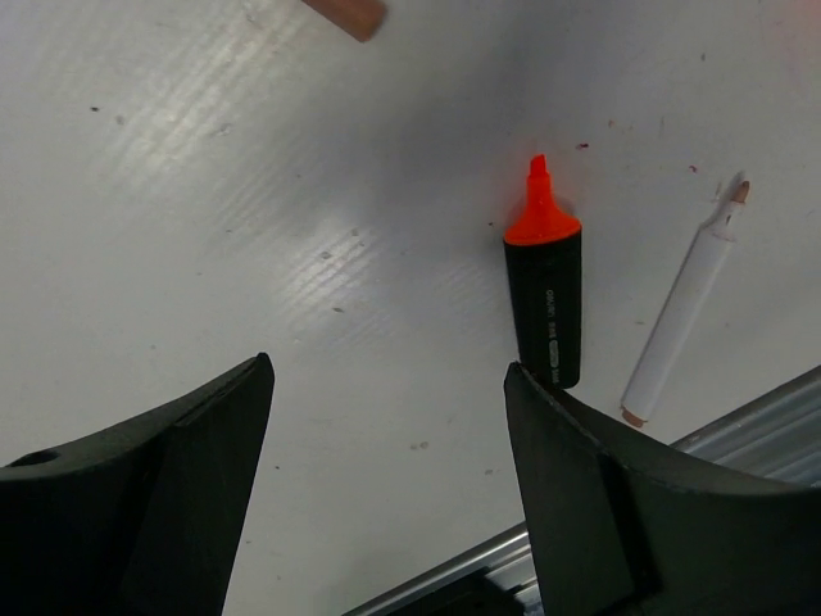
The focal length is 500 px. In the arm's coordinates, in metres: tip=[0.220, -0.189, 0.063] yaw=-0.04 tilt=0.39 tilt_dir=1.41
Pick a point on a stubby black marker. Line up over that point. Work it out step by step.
Stubby black marker: at (543, 244)
Where the gripper would land: (388, 288)
Offset right in the image ≈ 0.054 m
Offset up in the image ≈ 0.025 m
Image right, in the arm's axes = (cos(yaw), sin(yaw)) = (cos(-0.04), sin(-0.04)) = (0.999, -0.040)
Image up, in the arm's axes = (-sin(yaw), cos(yaw)) = (0.040, 0.999)
Move = offset right × image right + offset up × image up = 0.054 × (0.999, -0.040) + 0.025 × (0.040, 0.999) = (0.055, 0.023) m
Goal = tip + move = (0.220, -0.189) + (0.055, 0.023) = (0.275, -0.166) m
Distance to move = √(0.055² + 0.023²) = 0.060 m
Lined up before the move (within 0.02 m)? 0.060 ≥ 0.02, so no
